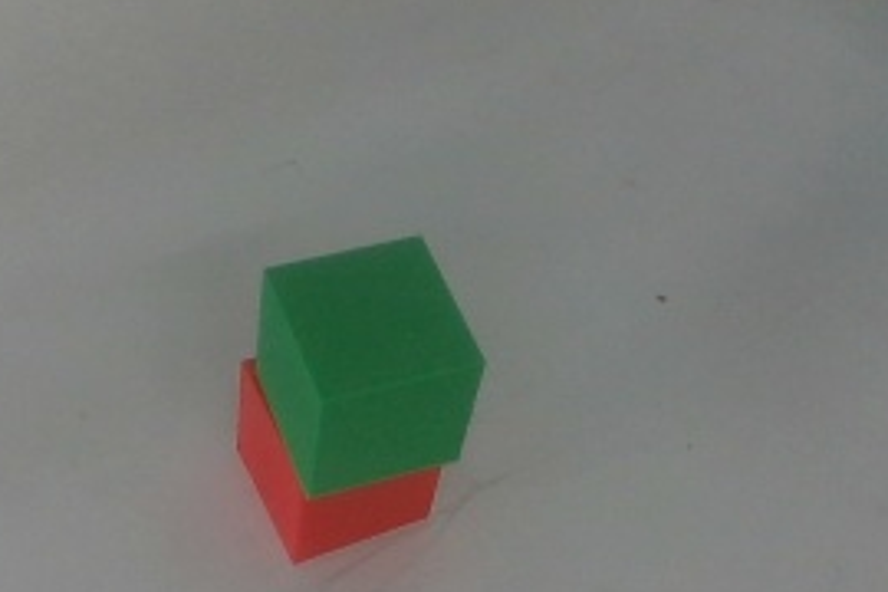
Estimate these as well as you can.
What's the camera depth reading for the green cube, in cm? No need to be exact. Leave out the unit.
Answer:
42
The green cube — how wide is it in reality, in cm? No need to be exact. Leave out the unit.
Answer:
7
